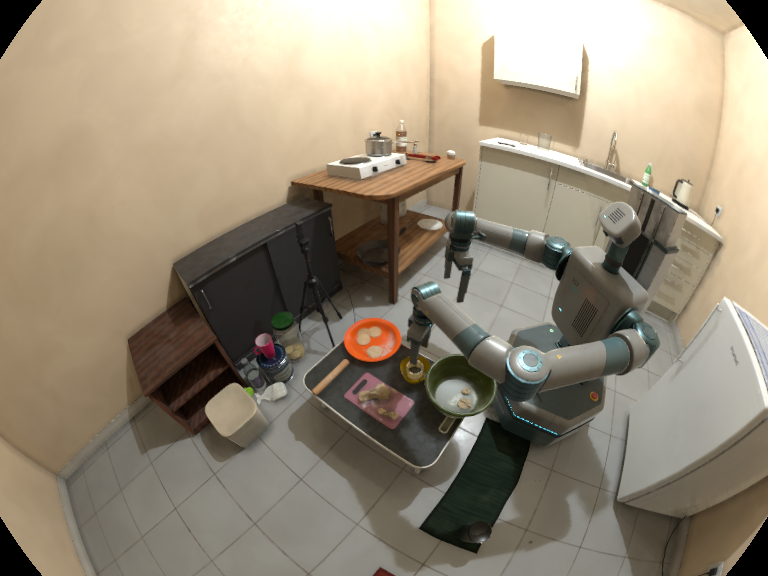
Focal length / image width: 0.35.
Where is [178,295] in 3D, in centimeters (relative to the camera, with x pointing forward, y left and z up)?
(112.0, 107.1, -3.9)

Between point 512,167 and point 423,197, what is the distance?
1319 millimetres

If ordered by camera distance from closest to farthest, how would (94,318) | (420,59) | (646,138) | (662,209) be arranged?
1. (662,209)
2. (94,318)
3. (646,138)
4. (420,59)

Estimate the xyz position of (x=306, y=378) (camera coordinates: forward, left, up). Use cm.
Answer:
(99.8, 30.7, -35.9)

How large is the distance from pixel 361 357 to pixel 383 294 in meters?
0.79

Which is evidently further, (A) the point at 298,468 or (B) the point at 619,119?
(B) the point at 619,119

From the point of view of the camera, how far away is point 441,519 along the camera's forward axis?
0.74 metres

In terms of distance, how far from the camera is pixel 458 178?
1.88 metres

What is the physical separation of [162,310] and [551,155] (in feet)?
8.89

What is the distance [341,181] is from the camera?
1.37 m

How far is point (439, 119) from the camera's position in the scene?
2347 millimetres

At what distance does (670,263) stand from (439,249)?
179.0 cm

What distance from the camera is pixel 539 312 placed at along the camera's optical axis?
5.267 ft

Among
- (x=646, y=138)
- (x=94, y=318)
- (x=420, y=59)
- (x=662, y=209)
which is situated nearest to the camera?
(x=662, y=209)

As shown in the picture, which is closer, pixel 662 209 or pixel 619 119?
pixel 662 209

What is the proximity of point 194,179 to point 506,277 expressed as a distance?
2.10 metres

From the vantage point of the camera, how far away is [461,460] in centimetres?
94.0

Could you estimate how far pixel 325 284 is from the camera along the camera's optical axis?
168.2cm

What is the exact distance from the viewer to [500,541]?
2.078 feet

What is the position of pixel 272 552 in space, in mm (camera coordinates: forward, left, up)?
(608, 427, -1014)

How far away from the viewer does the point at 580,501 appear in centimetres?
67.6

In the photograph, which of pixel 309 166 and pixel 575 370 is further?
pixel 309 166

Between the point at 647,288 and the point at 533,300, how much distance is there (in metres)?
1.16
